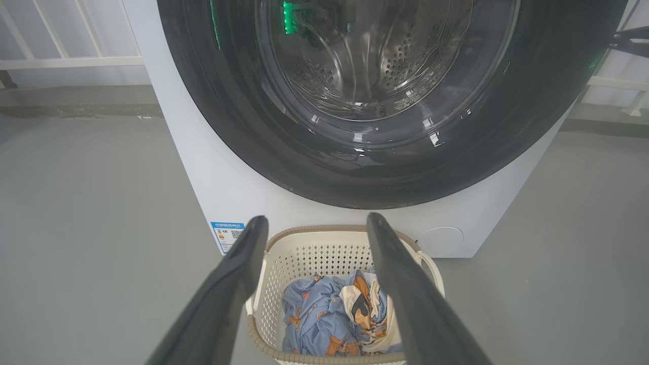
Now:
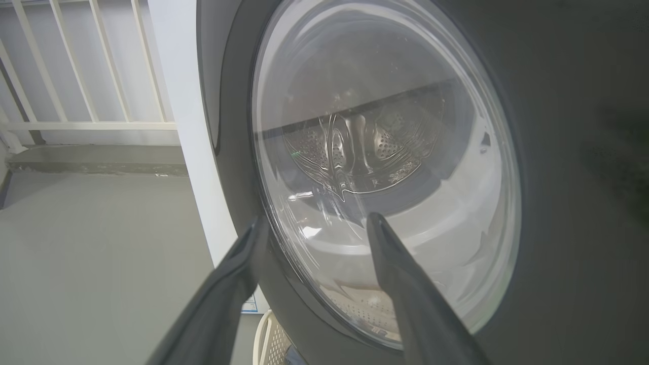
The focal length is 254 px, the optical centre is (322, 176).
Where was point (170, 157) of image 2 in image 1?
[151, 97]
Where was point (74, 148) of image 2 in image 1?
[48, 90]
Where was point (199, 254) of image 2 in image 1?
[189, 198]
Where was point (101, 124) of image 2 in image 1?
[72, 60]
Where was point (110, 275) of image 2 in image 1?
[96, 220]
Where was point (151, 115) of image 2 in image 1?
[126, 49]
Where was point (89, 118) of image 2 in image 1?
[58, 55]
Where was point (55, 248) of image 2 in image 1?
[37, 194]
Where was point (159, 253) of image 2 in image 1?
[147, 197]
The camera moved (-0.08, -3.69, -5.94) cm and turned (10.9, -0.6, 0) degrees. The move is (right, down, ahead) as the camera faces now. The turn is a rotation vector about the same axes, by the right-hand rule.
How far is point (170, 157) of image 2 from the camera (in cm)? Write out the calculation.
In image 1: (151, 97)
Lens distortion: small
With the camera's turn undone = (151, 97) rotated by (-10.9, 0.6, 0) degrees = (161, 148)
Parallax in x = 161 - 170 = -9 px, too small to triangulate
Estimated depth ≈ 112.1 cm
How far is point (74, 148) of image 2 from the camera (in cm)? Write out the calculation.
In image 1: (48, 90)
Lens distortion: too large to triangulate
Estimated depth ≈ 117.9 cm
